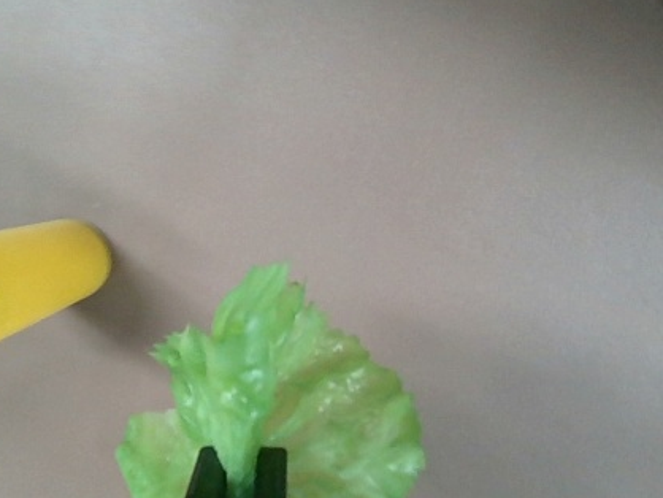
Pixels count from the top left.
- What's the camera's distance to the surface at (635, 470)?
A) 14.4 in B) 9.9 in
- A
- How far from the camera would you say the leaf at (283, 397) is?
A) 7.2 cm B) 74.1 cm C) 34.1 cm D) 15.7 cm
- D
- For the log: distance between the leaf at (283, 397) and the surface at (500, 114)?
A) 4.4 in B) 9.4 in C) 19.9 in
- B
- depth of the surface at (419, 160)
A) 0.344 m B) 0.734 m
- A
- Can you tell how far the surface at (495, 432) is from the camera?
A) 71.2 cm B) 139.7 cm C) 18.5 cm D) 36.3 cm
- D
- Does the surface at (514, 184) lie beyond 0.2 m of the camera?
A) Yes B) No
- A
